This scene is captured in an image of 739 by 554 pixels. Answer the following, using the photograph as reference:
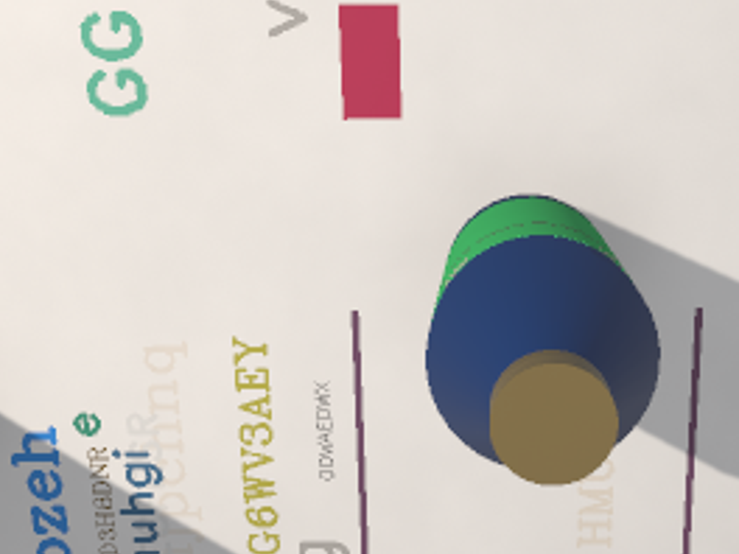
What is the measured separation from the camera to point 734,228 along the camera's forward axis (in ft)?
1.413

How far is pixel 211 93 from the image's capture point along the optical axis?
445 mm

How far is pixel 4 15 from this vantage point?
0.449 meters

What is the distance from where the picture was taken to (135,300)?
18.22 inches

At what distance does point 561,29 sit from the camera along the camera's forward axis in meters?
0.426

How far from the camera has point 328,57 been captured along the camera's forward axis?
43.7 centimetres

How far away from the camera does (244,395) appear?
0.465 m

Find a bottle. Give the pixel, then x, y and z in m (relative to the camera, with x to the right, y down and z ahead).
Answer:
(550,320), at (0.046, 0.011, 0.277)
